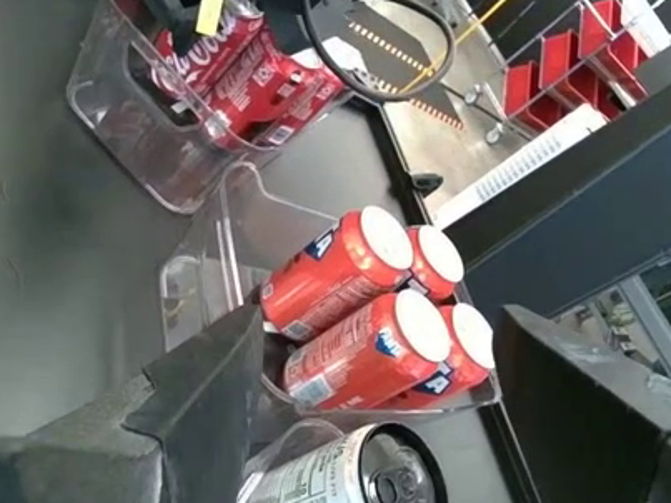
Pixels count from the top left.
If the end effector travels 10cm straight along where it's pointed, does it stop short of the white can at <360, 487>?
No.

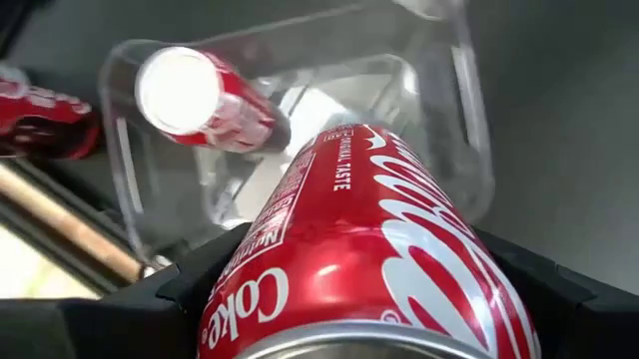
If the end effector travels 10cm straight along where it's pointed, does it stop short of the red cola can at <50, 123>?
Yes.

